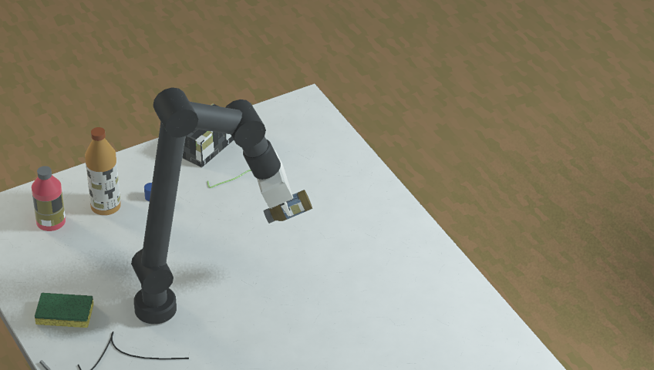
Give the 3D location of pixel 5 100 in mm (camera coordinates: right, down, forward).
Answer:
(-979, -257, 5828)

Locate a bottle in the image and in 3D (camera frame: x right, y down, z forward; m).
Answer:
(293, 206), at (-0.068, 0.043, 3.899)

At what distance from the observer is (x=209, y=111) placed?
144.42 inches

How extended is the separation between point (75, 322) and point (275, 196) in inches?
19.40

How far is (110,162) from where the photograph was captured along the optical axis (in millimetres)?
4086

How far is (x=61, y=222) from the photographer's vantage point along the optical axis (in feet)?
13.575

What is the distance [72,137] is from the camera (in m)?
5.696

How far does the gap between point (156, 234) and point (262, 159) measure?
258 millimetres

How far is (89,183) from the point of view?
4.130 meters

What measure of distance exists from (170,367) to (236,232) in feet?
1.357

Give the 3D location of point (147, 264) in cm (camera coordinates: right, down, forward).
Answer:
(-36.0, 15.9, 384.1)

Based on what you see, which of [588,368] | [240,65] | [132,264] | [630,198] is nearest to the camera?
[132,264]

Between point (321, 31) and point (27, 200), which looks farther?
point (321, 31)

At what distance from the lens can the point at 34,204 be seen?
13.476 feet

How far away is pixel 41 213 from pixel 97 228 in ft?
0.417

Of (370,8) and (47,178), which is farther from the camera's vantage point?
(370,8)

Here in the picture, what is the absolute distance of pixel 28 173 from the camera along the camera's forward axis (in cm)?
557.7

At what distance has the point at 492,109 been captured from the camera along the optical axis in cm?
579.1
